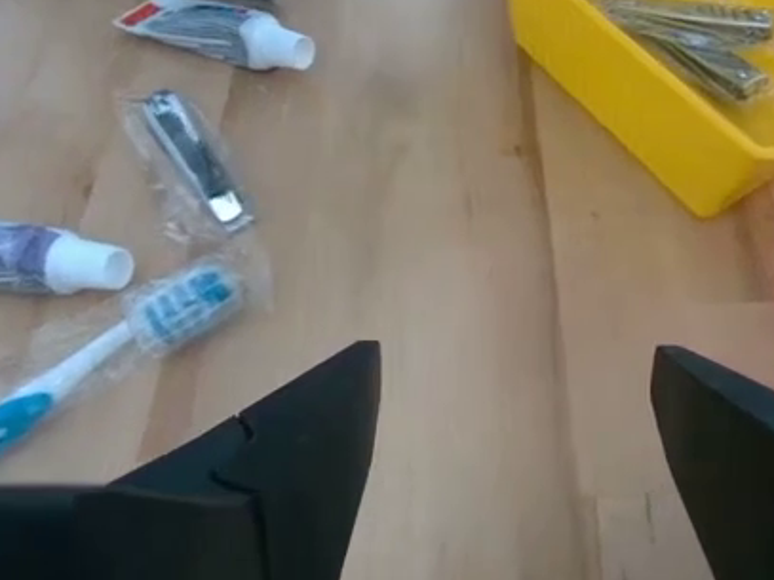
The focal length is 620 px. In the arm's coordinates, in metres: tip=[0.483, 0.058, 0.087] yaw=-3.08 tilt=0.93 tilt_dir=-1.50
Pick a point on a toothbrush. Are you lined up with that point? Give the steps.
Toothbrush: pixel (67, 381)
Where the gripper would land if it went straight down: (508, 490)
Error right in the image ≈ -0.143 m
Error up in the image ≈ 0.031 m
Image right, in the arm's axes = (cos(yaw), sin(yaw)) = (cos(-3.08), sin(-3.08)) = (-0.998, -0.062)
Image up, in the arm's axes = (-sin(yaw), cos(yaw)) = (0.062, -0.998)
Move = error right · image right + error up · image up = -0.143 · (-0.998, -0.062) + 0.031 · (0.062, -0.998) = (0.145, -0.022) m
Target = tip + move = (0.483, 0.058) + (0.145, -0.022) = (0.628, 0.036) m
Length of the move = √(0.145² + (-0.022)²) = 0.147 m
Lined up (within 0.02 m)? 0.147 ≥ 0.02, so no
